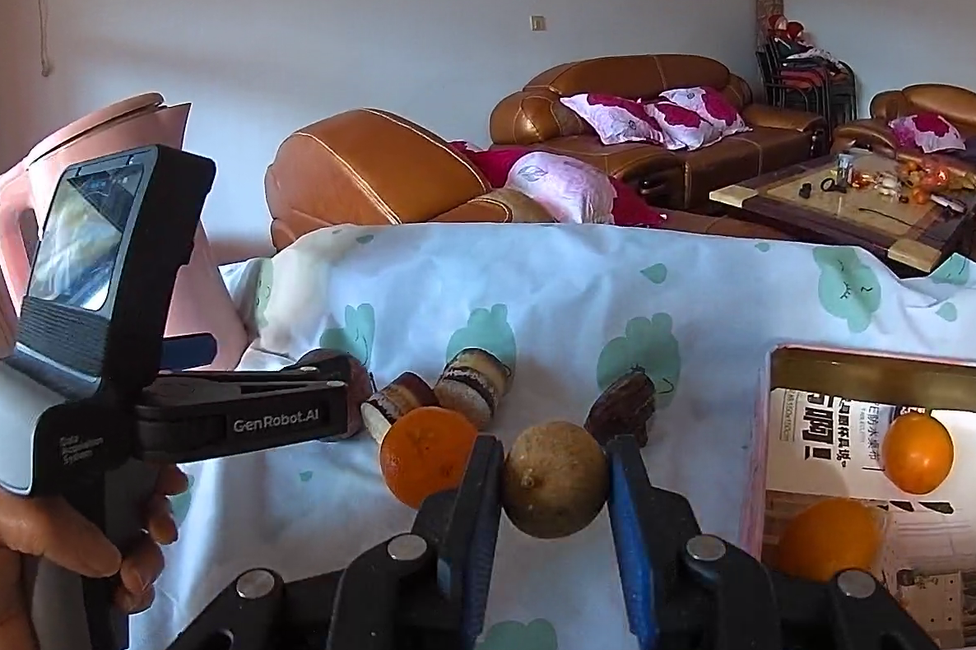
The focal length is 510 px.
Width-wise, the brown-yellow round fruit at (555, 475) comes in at 2.4cm.
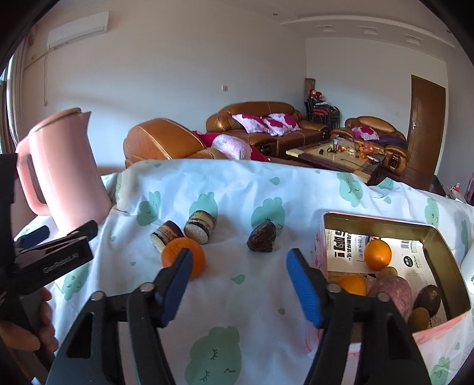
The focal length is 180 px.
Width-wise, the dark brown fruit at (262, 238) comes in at 2.8cm.
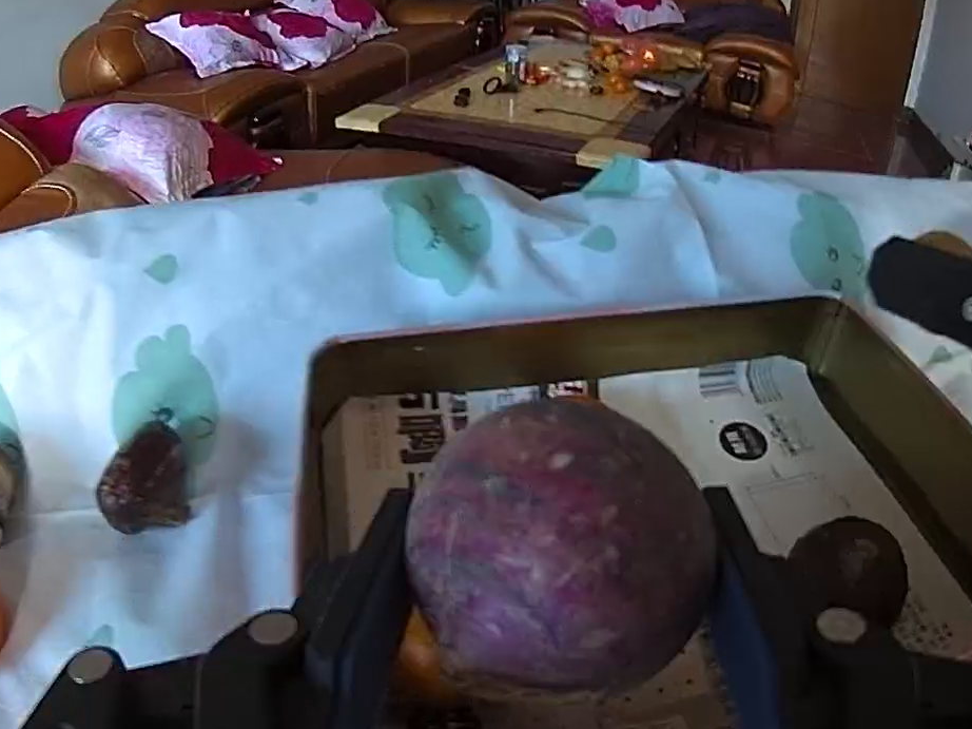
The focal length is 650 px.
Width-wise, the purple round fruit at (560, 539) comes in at 4.6cm.
